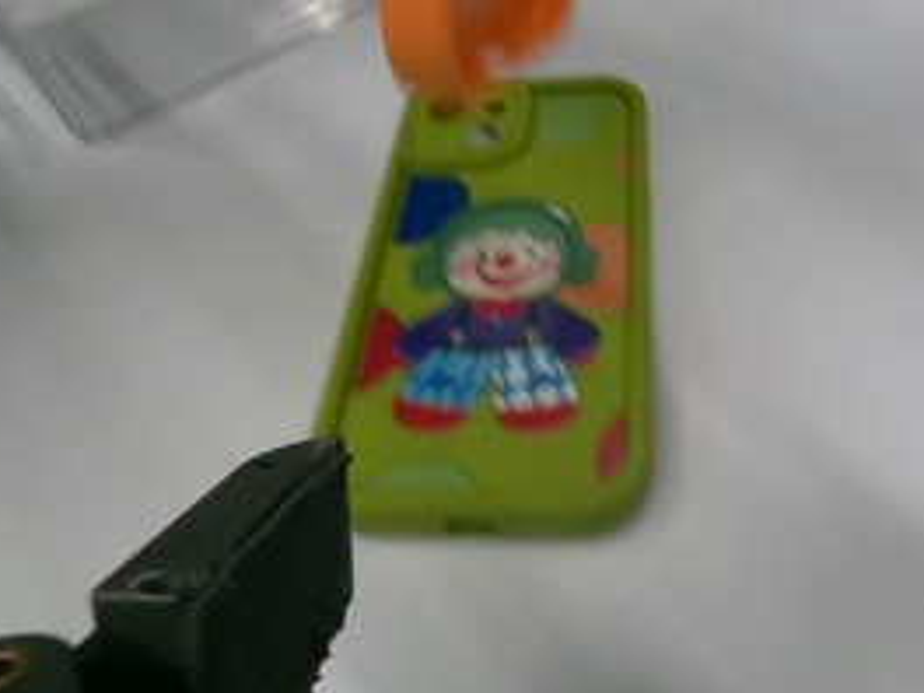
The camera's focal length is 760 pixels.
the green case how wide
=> The physical width of the green case comes out to 0.074m.
